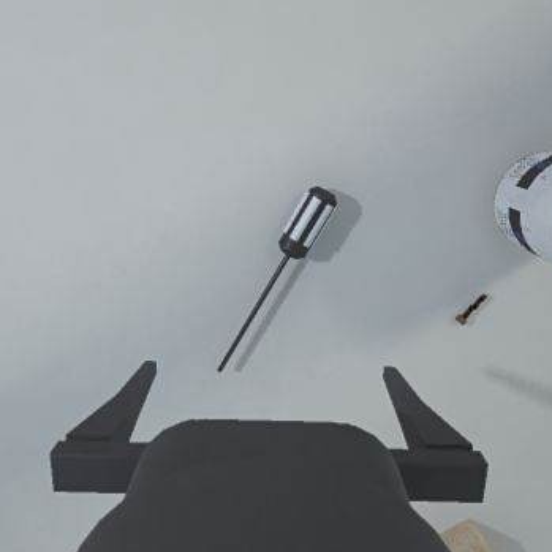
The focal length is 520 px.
1. Q: in the tool frame, how should the end effector translate to align with the screwdriver?
Right 1.2 cm and up 1.5 cm
2. Left or right: which way must the jaws travel to line up with the bolt?
Right
3. can u tell if pixel (133, 325) is left or right of gripper
Left
